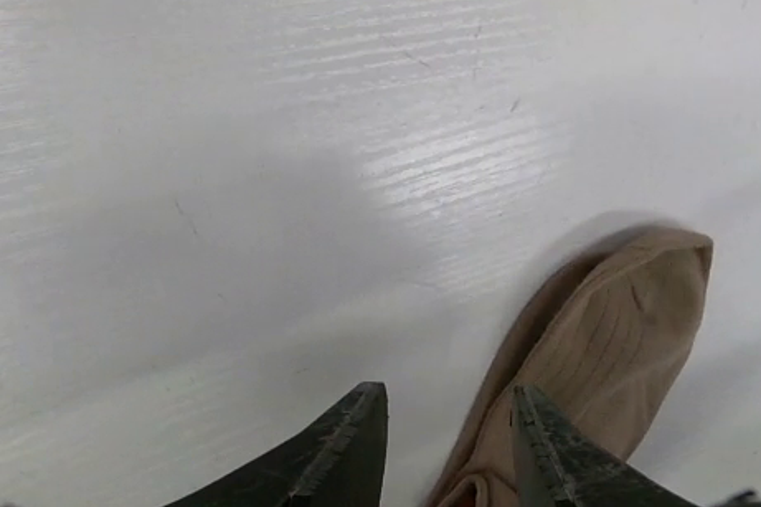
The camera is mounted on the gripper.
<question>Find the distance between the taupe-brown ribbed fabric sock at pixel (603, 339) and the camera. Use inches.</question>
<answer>8.4</answer>
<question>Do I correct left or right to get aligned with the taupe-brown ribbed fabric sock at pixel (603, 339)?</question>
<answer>right</answer>
